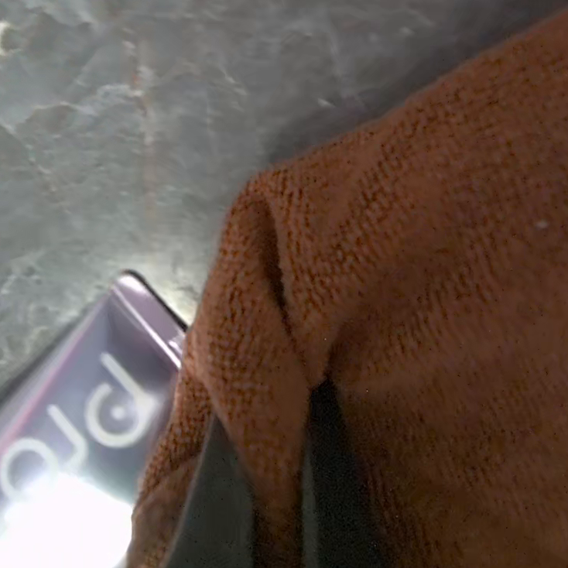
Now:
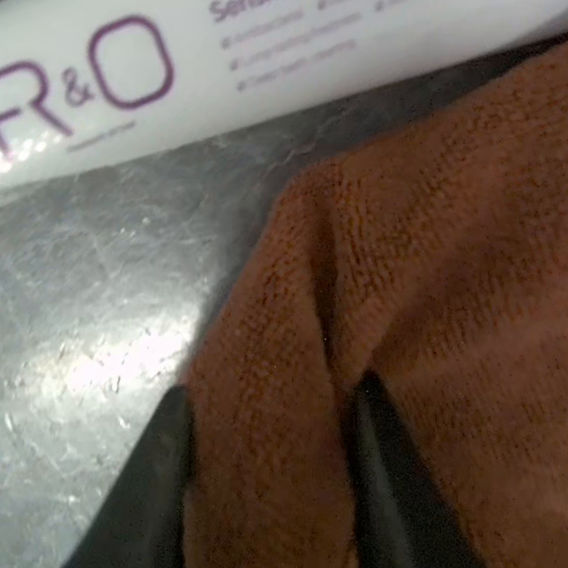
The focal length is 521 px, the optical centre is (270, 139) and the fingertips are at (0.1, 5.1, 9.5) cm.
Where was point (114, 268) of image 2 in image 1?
[349, 85]
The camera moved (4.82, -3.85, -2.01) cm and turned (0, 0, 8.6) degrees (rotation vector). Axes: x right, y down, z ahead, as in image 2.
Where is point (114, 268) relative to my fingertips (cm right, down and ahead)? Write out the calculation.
In image 1: (349, 85)
Lens distortion: small
With the camera's turn undone = (349, 85) rotated by (0, 0, -8.6) degrees = (340, 74)
Disparity in x = 340 − 114 = 226 px
Pixels from centre = 340 − 270 = 70 px
Depth = (focal length × move right − pixels from centre × move ahead) ÷ disparity = (521 × 4.82 − 70 × (-2.01)) ÷ 226 = (2511.22 − (-140.7)) ÷ 226 = 2651.92 ÷ 226 = 11.7 cm
Right of the camera ≈ -3.5 cm
Down from the camera ≈ 2.7 cm
Offset = (right, down, depth) − fingertips = (-3.5, 2.7, 11.7) − (0.1, 5.1, 9.5) = (-3.6, -2.4, 2.2) cm
Is that point where the fingertips would close? no
